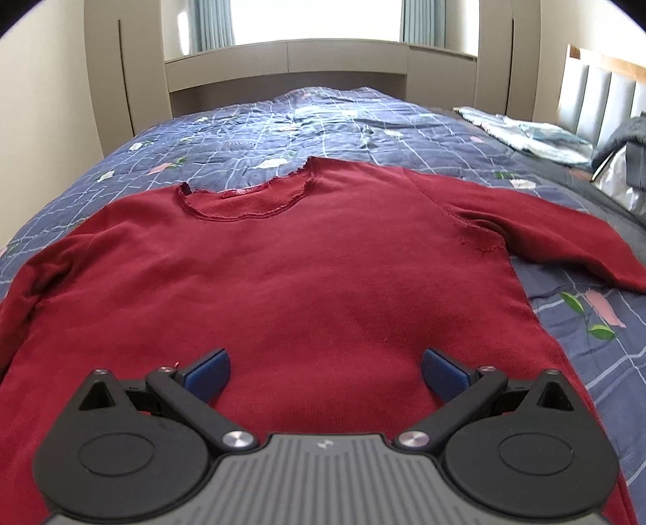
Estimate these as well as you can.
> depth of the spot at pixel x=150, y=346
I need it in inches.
6.2 in
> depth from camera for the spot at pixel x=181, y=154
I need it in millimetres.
535 mm
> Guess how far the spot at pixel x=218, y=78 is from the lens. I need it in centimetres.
132.4 cm
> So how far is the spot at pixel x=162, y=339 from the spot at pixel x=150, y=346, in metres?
0.009 m
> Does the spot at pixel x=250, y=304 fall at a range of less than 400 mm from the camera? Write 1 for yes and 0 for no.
1
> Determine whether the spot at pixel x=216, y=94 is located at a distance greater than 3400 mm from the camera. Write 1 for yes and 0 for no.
0
